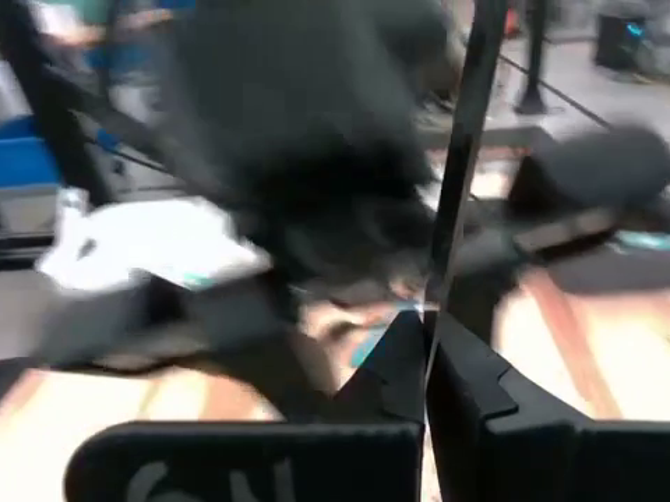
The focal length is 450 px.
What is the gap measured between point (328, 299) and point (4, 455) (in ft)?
1.246

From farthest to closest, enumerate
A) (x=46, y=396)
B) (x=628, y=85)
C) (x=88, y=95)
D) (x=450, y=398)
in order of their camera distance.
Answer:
(x=628, y=85), (x=88, y=95), (x=46, y=396), (x=450, y=398)

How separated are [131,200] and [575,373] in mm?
514

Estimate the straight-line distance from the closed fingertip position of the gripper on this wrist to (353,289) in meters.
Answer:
0.032

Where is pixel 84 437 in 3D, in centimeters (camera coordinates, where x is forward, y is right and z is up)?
(38.2, -19.9, -14.9)

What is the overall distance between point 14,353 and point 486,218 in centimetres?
51.9

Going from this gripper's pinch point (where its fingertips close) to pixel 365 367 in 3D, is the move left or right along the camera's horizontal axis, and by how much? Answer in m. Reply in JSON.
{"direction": "left", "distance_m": 0.017}

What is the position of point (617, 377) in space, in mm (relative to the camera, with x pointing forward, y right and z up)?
(350, 234, -105)

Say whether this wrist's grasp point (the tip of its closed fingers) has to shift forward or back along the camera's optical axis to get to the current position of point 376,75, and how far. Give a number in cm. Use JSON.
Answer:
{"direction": "back", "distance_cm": 2.7}

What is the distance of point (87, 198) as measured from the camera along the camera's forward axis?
0.566 m

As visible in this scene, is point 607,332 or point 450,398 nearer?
point 450,398

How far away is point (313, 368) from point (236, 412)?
0.939 ft

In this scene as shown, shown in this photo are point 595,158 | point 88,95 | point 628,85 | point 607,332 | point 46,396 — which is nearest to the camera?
point 595,158

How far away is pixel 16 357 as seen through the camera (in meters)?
0.476

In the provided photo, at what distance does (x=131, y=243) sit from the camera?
548 mm

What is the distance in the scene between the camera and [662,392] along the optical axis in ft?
1.085

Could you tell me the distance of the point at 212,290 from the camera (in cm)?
12.9

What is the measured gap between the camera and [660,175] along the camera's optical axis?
107 millimetres

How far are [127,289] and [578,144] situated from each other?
0.420 feet

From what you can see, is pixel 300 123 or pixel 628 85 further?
pixel 628 85

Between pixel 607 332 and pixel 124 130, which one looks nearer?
pixel 607 332

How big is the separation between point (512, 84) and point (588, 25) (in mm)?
1434

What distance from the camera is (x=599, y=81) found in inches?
153.03

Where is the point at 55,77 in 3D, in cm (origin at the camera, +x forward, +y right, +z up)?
(49.1, -28.4, 17.8)

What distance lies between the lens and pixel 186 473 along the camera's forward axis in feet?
0.121

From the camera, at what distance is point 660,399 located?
0.325m

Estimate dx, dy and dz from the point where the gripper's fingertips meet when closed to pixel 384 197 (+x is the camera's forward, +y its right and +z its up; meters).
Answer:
(0.016, -0.008, 0.033)
